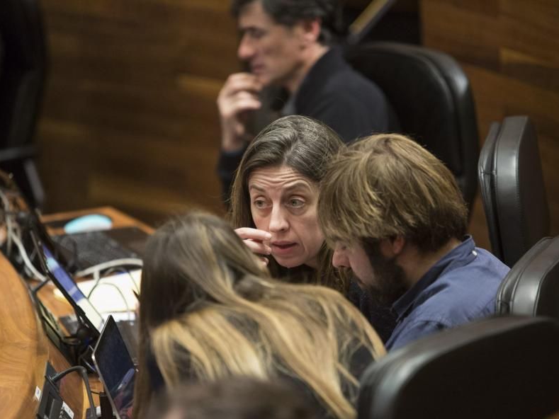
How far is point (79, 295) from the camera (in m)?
6.928
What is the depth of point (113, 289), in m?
7.207
